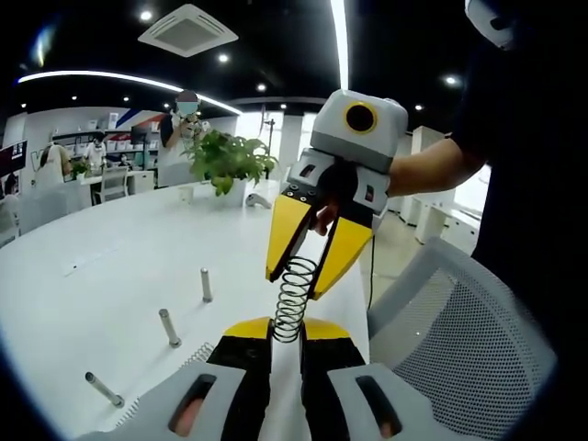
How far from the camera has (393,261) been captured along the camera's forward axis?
2412 mm

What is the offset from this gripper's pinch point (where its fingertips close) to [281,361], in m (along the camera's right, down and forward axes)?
(-0.015, 0.099, 0.072)

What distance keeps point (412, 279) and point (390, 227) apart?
4347 millimetres

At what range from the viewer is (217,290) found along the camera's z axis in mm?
296

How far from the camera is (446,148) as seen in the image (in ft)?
0.751

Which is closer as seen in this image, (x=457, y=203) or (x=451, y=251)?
(x=451, y=251)

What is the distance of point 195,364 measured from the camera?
0.179 feet

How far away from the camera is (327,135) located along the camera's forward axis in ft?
0.479

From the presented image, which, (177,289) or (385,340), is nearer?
(385,340)

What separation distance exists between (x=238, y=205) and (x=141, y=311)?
0.667 meters

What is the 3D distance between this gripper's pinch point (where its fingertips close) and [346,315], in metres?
0.198

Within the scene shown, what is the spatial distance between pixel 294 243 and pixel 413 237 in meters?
4.282

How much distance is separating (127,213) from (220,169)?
44.3 centimetres

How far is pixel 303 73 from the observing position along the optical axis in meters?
3.110

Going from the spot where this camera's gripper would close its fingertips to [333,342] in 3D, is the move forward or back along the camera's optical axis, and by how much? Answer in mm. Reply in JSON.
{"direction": "back", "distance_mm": 36}

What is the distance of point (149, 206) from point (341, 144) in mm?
865

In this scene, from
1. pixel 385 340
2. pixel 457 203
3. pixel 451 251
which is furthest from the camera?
pixel 457 203

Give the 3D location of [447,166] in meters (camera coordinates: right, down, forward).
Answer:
(0.254, -0.097, 0.227)

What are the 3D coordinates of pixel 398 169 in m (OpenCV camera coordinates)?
(0.149, -0.079, 0.231)

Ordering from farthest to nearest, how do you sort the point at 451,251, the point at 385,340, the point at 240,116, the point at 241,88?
the point at 240,116, the point at 241,88, the point at 385,340, the point at 451,251

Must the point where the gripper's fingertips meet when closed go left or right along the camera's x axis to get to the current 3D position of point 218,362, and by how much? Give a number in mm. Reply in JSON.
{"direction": "left", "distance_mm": 33}

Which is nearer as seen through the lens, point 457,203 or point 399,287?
point 399,287

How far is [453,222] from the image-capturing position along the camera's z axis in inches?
101.91

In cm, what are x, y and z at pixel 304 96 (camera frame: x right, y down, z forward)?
(34.7, -335.5, 416.3)

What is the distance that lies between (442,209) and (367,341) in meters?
3.823

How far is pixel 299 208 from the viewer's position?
0.350ft

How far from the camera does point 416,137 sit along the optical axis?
3983 millimetres
